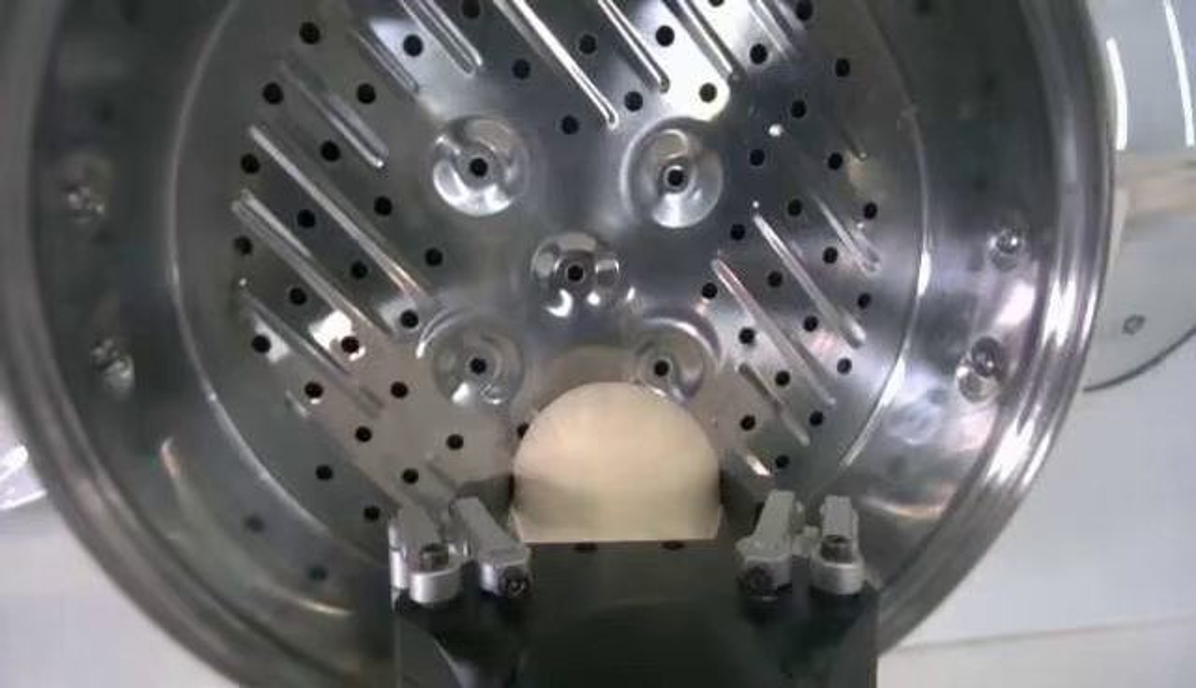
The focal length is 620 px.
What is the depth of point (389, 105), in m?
0.21
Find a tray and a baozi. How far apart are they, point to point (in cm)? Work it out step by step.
Tray: at (561, 189), depth ~ 22.4 cm
Baozi: at (613, 468), depth ~ 22.8 cm
Offset in the image plane ~ 10.4 cm
Depth offset = 22.8 - 22.4 = 0.4 cm
Distance = sqrt(offset in the image plane**2 + depth offset**2) = sqrt(10.4**2 + 0.4**2) = 10.4 cm
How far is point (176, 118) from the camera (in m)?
0.19
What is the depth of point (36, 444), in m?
0.14
